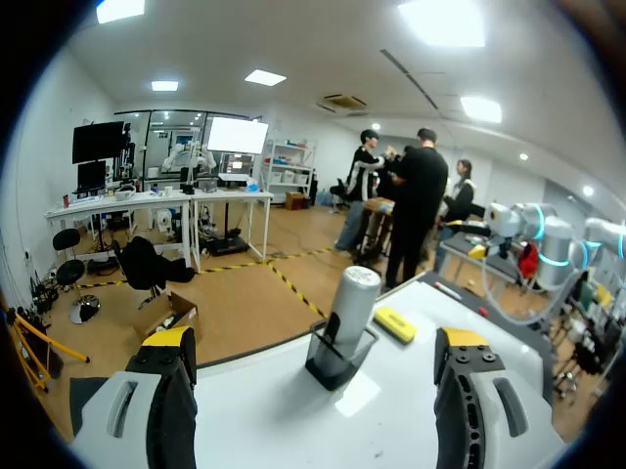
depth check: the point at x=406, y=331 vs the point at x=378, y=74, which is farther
the point at x=378, y=74
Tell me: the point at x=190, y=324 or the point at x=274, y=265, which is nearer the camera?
the point at x=190, y=324
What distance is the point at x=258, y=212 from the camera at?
about 4.01 metres
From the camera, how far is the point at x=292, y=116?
about 4.36 metres
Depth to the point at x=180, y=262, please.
about 1.59 metres
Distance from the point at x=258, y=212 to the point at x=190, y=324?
about 3.27 metres
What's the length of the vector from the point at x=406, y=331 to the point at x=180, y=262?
about 1.89 metres
